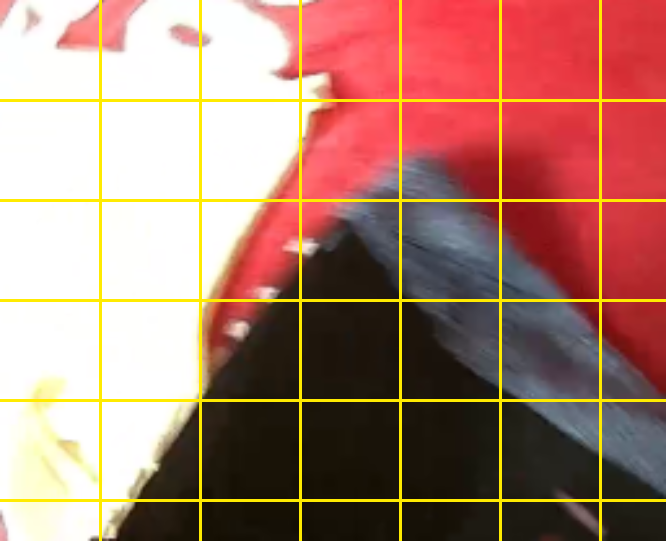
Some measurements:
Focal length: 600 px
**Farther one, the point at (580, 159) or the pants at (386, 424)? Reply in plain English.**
I think the point at (580, 159).

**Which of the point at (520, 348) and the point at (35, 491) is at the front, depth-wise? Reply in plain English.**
The point at (520, 348), it seems.

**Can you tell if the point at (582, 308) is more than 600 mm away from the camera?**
No

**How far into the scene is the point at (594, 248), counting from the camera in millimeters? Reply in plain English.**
It's about 240 mm away.

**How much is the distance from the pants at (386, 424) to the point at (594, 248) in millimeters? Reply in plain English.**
Best guess: 117 mm.

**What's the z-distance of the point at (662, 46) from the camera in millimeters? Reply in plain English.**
Looks like 239 mm.

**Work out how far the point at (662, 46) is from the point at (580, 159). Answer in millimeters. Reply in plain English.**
74 mm or so.

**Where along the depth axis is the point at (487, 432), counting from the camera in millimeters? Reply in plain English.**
Roughly 222 mm.

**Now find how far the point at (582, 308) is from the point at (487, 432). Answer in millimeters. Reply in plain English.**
They're about 67 mm apart.

